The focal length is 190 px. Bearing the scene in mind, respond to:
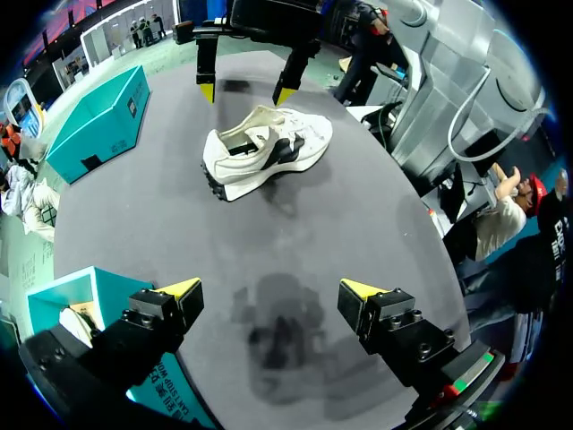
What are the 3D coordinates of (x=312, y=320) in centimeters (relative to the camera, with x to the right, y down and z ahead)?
(5.0, 16.3, 25.8)

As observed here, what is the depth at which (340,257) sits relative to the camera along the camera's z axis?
305mm

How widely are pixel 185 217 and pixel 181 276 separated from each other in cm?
10.5

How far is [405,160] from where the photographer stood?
0.66 metres

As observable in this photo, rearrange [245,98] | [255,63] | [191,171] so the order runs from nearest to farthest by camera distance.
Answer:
1. [191,171]
2. [245,98]
3. [255,63]

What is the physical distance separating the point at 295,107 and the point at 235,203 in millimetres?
343

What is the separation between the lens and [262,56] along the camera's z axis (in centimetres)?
67.6

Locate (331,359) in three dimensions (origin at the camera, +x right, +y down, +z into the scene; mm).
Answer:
(82, 231, 229)

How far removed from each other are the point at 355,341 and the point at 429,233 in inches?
11.76

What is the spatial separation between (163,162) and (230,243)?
252 mm

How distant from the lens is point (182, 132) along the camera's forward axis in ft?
1.32

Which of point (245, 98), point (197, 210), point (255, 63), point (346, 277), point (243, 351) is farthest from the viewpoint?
point (255, 63)

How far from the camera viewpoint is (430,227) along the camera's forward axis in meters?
0.35

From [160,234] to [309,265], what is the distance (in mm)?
265

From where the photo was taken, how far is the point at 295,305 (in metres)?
0.27

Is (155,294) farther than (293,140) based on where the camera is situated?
No

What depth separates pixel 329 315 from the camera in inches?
10.32

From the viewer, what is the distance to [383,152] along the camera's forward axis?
0.43 m

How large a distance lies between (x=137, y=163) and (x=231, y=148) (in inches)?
10.18

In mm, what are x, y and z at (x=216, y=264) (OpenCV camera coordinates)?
(-101, 79, 281)

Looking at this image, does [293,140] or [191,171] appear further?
[191,171]

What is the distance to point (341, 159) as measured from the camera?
40.1 centimetres

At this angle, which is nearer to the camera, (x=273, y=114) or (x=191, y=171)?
(x=273, y=114)
